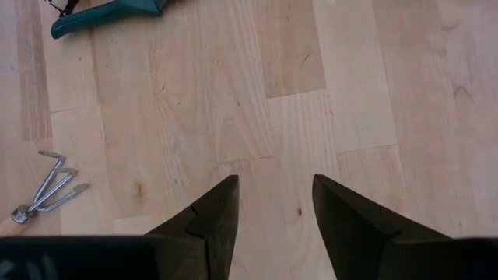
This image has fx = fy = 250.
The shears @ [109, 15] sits 20.8 cm from the gripper's fingertips.
